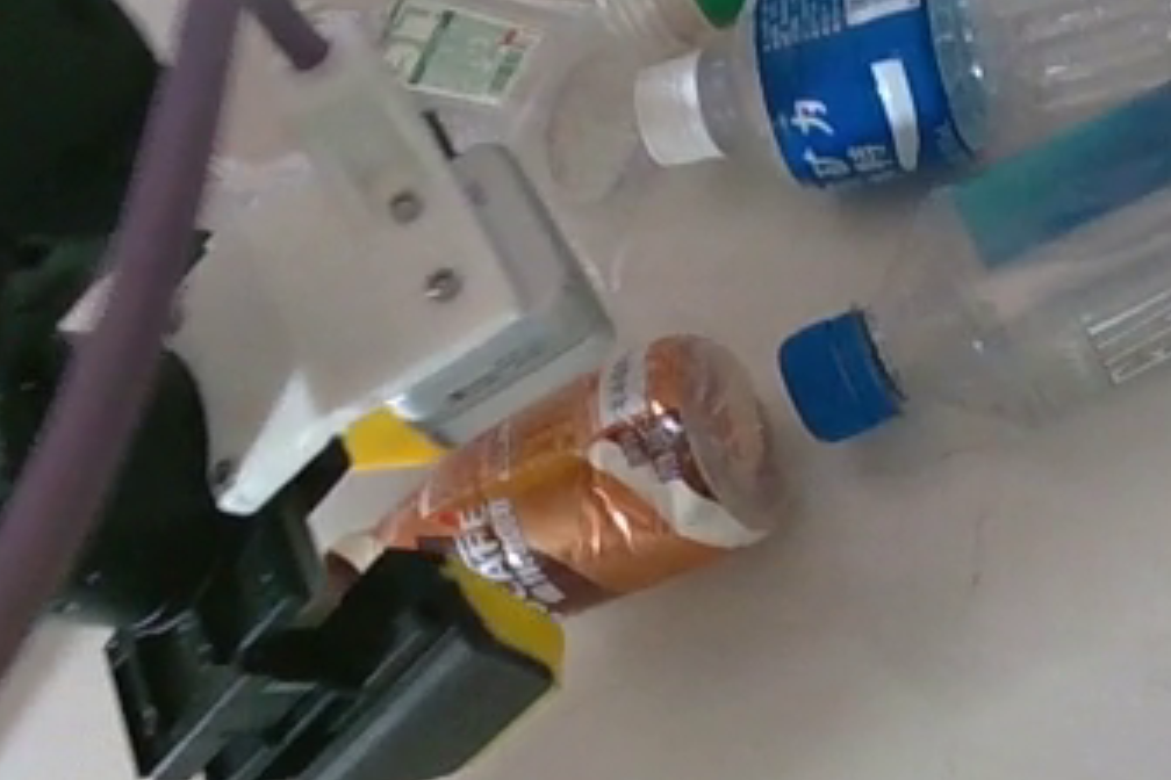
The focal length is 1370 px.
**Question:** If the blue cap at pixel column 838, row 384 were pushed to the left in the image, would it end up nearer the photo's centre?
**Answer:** yes

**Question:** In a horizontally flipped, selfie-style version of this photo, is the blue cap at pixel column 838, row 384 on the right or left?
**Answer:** left

